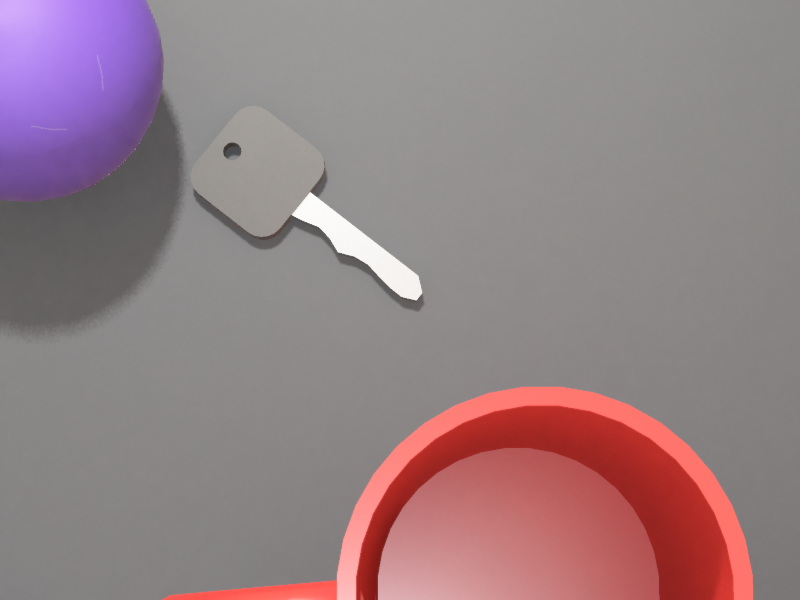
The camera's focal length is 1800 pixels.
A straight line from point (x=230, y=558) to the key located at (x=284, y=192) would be 0.08 m long.
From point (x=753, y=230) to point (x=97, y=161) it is 0.14 m.
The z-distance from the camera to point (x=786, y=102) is 0.40 m.
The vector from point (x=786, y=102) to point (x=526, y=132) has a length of 0.06 m.
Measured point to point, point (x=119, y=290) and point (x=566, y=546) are 0.11 m apart.
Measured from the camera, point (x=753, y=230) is 0.39 m away.
